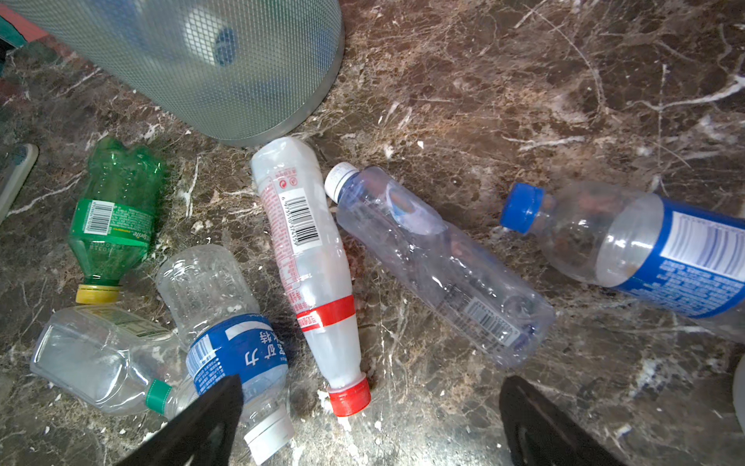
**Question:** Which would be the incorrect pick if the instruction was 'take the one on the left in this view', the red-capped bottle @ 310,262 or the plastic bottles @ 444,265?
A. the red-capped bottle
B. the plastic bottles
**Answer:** B

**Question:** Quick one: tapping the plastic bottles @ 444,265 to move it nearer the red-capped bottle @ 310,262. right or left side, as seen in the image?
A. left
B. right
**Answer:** B

